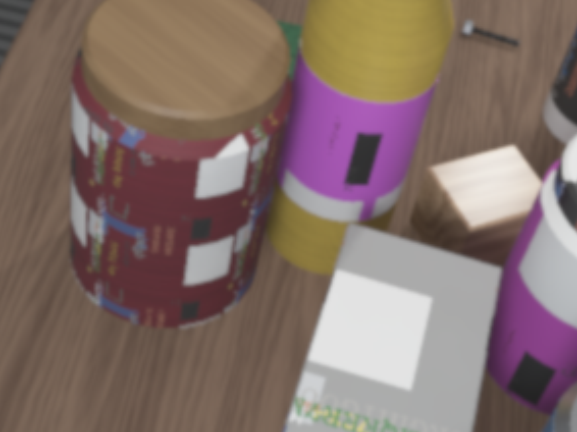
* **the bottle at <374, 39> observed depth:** 448 millimeters
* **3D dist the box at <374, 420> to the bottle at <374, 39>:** 144 millimeters
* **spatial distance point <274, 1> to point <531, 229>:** 269 millimeters
